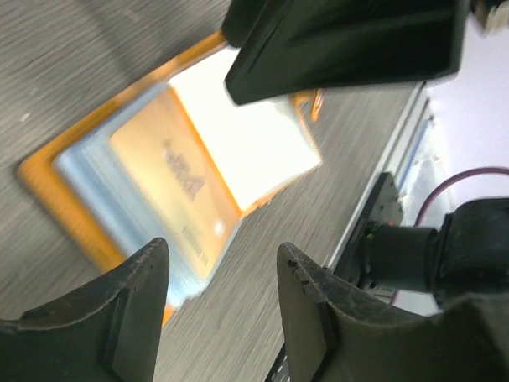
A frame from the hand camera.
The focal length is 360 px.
how far is the gold credit card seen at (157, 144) in front of gripper along the direction its pointing
Give it in m.
Answer:
0.048 m
Align with the gold credit card: left or right?
Answer:
left
